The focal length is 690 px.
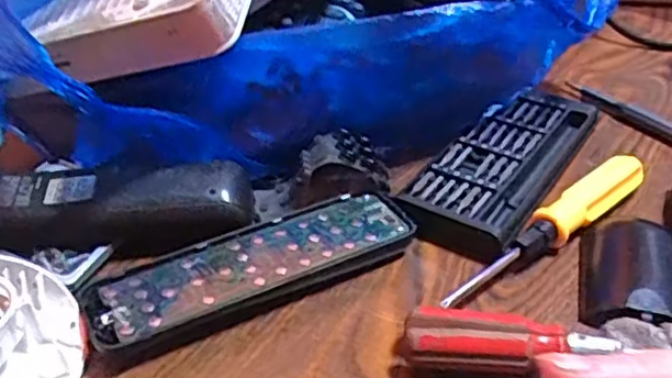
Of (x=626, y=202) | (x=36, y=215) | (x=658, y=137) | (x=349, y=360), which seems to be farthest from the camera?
(x=658, y=137)

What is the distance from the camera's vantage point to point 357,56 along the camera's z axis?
376mm

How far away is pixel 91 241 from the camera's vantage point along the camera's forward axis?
33.7 centimetres

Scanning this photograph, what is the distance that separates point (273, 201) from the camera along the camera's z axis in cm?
38.0

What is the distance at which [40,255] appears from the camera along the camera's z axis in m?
0.33

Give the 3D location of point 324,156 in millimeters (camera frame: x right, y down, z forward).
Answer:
(-6, -17, 355)

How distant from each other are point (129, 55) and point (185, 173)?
74mm

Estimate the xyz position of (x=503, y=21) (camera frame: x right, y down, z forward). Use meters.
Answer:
(0.093, -0.093, 0.386)

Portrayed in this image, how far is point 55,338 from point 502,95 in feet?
0.91

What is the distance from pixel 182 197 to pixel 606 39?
1.173ft

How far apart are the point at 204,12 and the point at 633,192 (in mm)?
245

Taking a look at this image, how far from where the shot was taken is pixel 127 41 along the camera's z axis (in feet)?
1.18

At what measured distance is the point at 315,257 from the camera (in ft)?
1.07

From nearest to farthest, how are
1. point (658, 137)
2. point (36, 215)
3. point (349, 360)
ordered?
point (349, 360) → point (36, 215) → point (658, 137)

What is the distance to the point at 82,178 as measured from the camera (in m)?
0.34

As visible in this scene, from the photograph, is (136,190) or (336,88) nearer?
(136,190)

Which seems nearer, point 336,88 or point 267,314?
point 267,314

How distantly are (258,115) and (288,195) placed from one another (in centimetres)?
4.7

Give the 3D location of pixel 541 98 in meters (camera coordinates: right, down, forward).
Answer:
(0.131, -0.058, 0.441)

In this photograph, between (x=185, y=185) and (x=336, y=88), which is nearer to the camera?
(x=185, y=185)

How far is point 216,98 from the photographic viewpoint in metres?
0.39

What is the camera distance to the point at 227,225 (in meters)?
0.34
